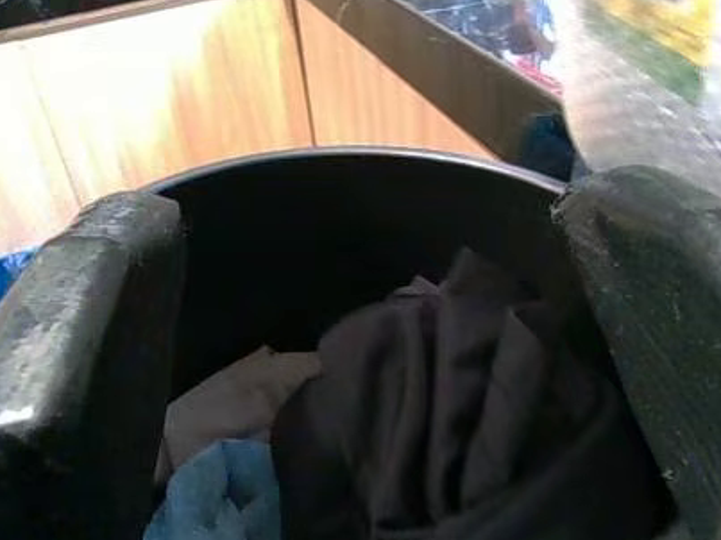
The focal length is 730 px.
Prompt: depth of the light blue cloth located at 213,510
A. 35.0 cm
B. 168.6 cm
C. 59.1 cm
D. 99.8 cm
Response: A. 35.0 cm

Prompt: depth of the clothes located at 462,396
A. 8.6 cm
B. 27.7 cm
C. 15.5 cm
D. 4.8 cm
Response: B. 27.7 cm

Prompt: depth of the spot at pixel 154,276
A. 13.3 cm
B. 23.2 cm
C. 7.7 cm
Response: C. 7.7 cm

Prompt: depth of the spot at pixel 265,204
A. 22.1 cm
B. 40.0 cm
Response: B. 40.0 cm

